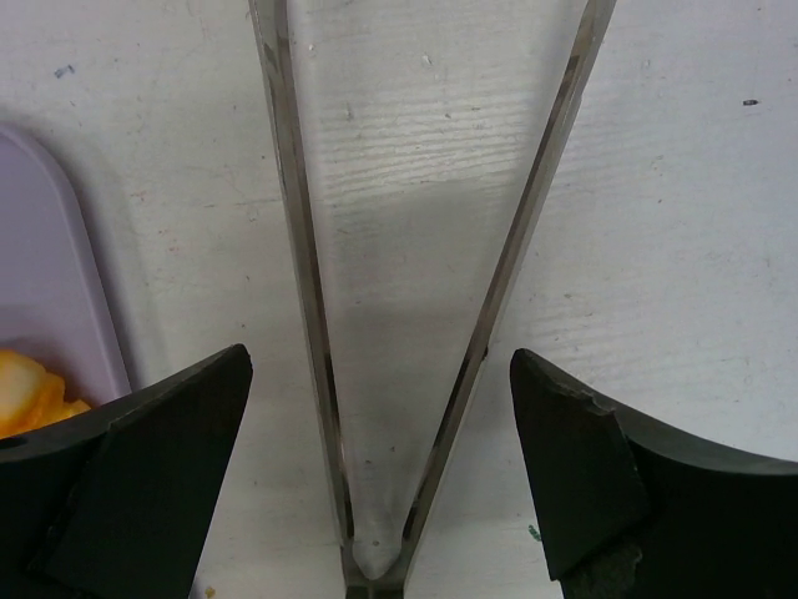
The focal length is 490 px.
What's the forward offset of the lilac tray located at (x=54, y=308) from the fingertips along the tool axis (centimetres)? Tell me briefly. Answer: About 3 cm.
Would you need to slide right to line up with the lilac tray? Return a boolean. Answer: False
